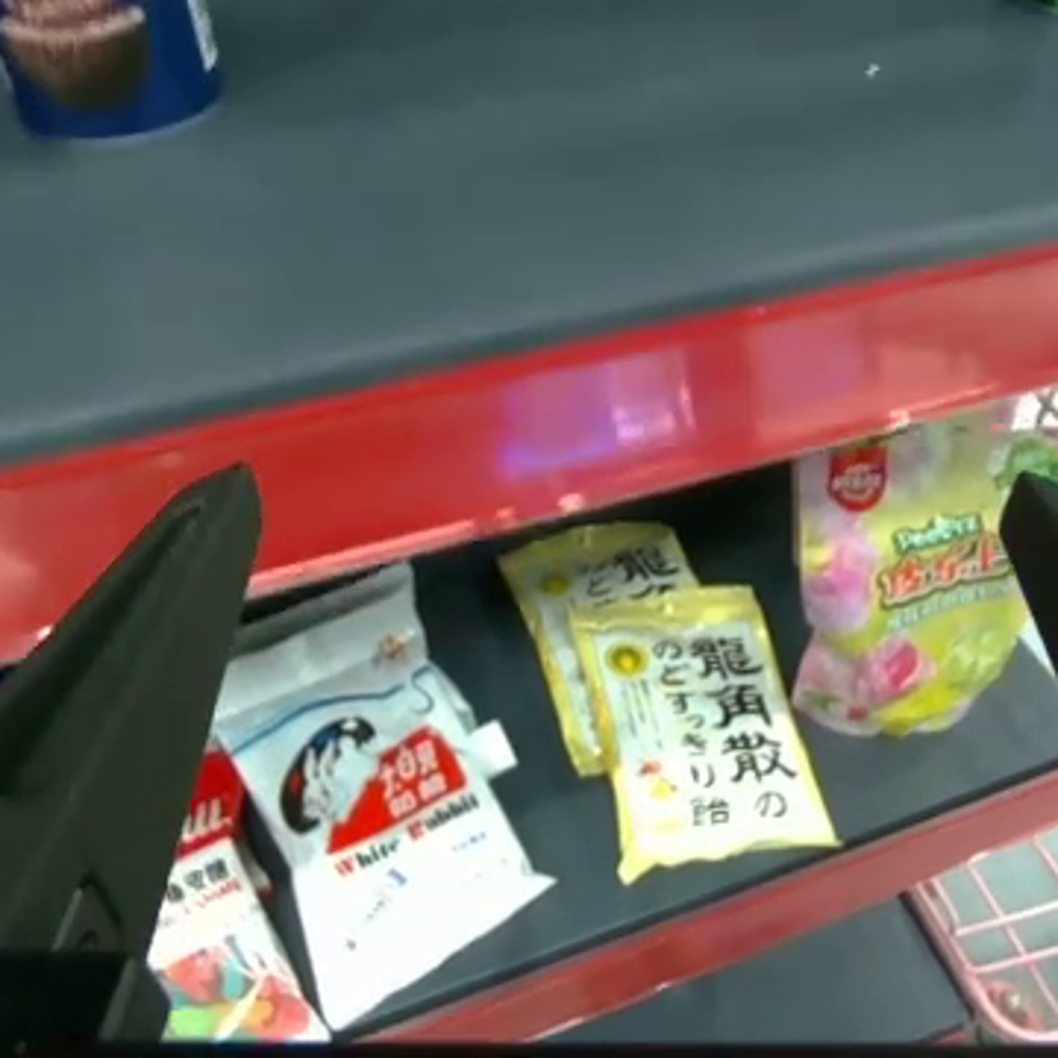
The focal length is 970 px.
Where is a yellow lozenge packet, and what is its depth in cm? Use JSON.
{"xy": [715, 780], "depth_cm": 57.1}
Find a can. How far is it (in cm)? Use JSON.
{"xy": [107, 60], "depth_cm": 28.4}
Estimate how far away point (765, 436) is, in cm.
24.6
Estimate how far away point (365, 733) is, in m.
0.562
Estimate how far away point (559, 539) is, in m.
0.711
